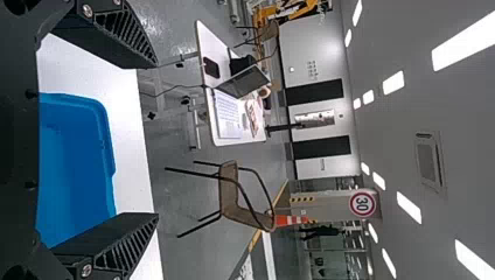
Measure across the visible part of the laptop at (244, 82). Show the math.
Actual span ~ 21.9 cm
Endpoints: (226, 93), (262, 72)
Span in pixels = sqrt((262 - 226)**2 + (93 - 72)**2) = 42 px
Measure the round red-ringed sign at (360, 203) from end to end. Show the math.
Actual span ~ 44.6 cm
Endpoints: (350, 198), (373, 210)
Span in pixels = sqrt((373 - 350)**2 + (210 - 198)**2) = 26 px
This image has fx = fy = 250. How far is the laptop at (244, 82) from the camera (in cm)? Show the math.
Distance from the camera = focal length * actual span / span in pixels = 250 * 21.9 / 42 = 130.4 cm
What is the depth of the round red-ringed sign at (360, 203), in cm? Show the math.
Distance from the camera = focal length * actual span / span in pixels = 250 * 44.6 / 26 = 428.8 cm
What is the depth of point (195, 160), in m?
2.384
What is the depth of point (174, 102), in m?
2.201
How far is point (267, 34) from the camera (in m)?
4.372
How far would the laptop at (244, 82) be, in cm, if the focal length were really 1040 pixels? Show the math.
Distance from the camera = focal length * actual span / span in pixels = 1040 * 21.9 / 42 = 542.3 cm
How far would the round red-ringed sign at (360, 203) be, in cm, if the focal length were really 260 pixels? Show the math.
Distance from the camera = focal length * actual span / span in pixels = 260 * 44.6 / 26 = 446.0 cm
